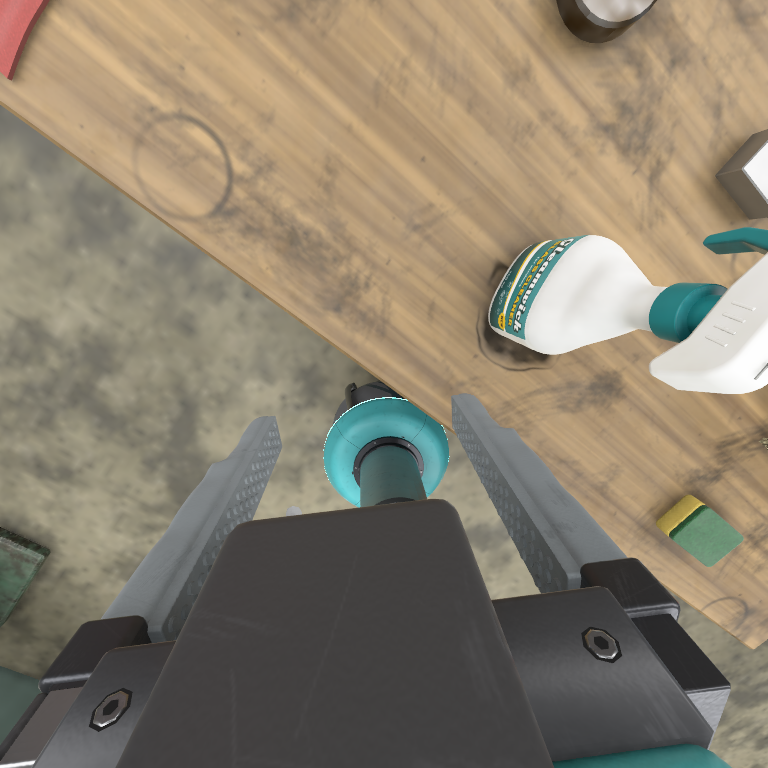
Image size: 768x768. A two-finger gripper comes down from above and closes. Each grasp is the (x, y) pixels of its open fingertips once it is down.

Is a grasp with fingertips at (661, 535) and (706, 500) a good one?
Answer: Yes

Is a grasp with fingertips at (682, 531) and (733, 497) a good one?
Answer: No

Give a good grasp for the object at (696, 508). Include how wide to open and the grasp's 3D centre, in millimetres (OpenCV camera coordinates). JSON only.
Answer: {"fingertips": [[670, 546], [716, 506]], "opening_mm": 86, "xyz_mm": [449, 207, 517]}

